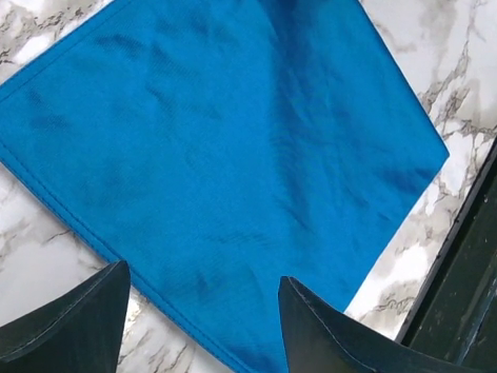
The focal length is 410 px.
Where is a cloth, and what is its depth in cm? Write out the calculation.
Location: (215, 134)
Opposite edges: (102, 10), (375, 259)
Size in pixels = √((375 − 102)² + (259 − 10)²) = 369 px
Actual size ≈ 24.2 cm
Distance = focal length × actual size ÷ size in pixels = 410 × 24.2 ÷ 369 = 26.9 cm
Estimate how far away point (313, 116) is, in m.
0.281
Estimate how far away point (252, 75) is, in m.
0.262
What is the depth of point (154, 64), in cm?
23.7
